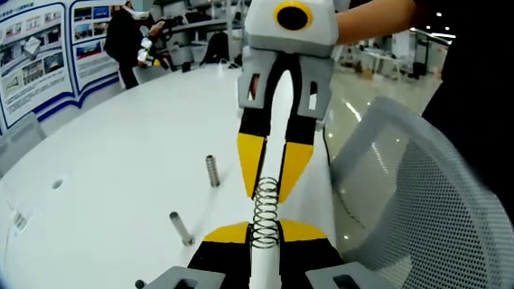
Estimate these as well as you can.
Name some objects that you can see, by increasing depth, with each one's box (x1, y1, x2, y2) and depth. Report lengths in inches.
gray metal rod: [169, 211, 194, 246]; 8.1 in
gray metal shelf: [171, 19, 241, 33]; 85.7 in
white storage box: [169, 46, 193, 66]; 92.6 in
white storage box: [191, 45, 208, 63]; 94.7 in
white storage box: [163, 1, 186, 16]; 97.8 in

